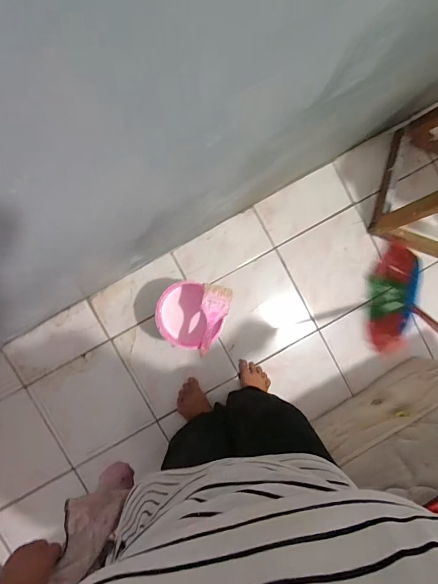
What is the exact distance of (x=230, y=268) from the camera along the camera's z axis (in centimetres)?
108.3

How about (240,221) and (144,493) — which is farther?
(240,221)

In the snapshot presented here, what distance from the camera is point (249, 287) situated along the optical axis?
107.5cm

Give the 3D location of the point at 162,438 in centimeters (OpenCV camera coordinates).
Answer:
(-16.6, 43.3, 100.8)

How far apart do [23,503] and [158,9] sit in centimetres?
122.1

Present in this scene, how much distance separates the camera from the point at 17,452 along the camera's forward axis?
0.962 meters

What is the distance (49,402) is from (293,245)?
850mm

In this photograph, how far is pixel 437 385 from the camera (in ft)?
2.928

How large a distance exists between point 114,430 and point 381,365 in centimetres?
81.8

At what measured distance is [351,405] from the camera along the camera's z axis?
1.055 metres

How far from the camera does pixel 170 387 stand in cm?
103.5

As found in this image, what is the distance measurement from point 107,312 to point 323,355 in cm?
66.1

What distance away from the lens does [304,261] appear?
1.072 meters

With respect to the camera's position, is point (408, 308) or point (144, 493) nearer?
point (144, 493)

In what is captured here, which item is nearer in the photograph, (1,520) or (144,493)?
(144,493)

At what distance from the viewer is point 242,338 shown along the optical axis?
3.513 feet

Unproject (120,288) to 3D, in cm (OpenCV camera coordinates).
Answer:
(-28.9, -0.8, 103.2)

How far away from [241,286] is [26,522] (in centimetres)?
93.1

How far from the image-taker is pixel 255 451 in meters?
0.664

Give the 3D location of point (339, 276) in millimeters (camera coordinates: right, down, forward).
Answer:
(359, -44, 1066)

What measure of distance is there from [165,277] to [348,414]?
0.675 m
